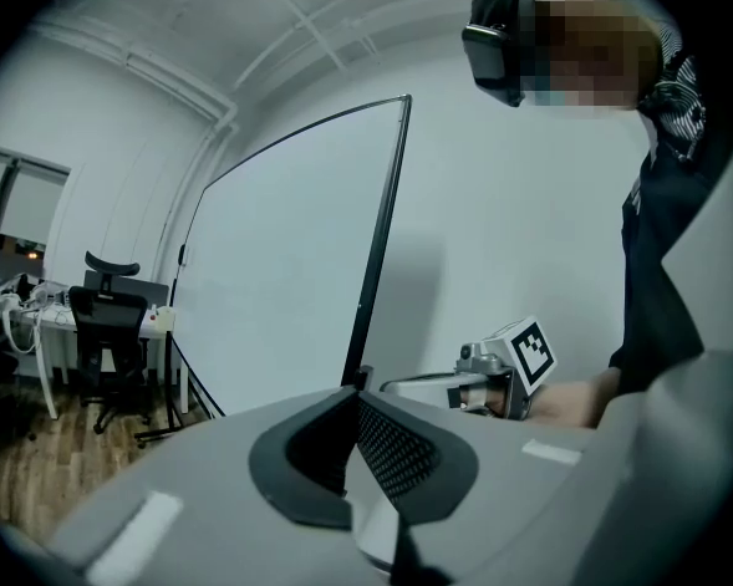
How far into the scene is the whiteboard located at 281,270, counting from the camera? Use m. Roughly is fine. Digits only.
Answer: 0.38
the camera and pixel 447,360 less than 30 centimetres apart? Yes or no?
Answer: no
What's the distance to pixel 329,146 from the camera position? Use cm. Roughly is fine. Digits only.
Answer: 39
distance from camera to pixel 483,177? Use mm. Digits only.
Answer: 556
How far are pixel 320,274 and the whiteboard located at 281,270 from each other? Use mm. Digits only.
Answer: 110
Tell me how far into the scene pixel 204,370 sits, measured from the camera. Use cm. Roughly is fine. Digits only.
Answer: 50
